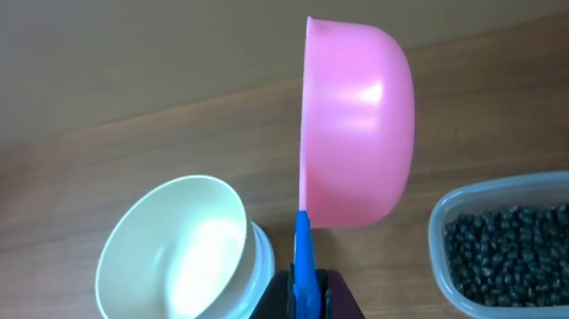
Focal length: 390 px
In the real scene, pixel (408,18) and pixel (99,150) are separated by 571mm, point to point.
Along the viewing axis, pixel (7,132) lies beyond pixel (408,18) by 272mm.
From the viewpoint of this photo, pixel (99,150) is 714mm away.
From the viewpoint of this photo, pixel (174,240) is 465mm away.
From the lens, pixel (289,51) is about 590mm away.
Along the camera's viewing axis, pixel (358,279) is 405mm out.
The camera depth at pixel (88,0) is 549mm.
